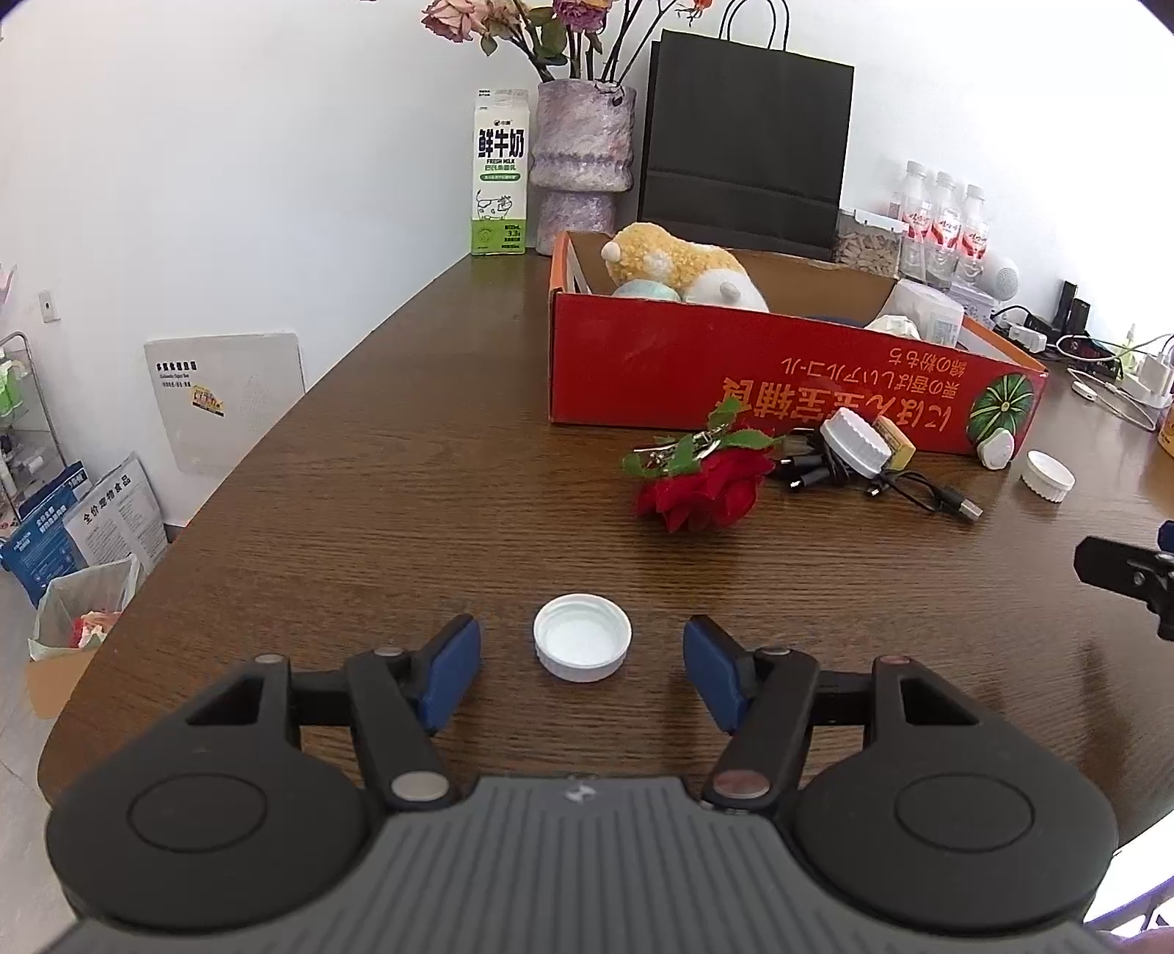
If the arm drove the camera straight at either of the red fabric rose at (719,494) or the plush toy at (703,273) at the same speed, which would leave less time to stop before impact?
the red fabric rose
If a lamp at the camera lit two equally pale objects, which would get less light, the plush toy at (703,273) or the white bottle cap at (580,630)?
the plush toy
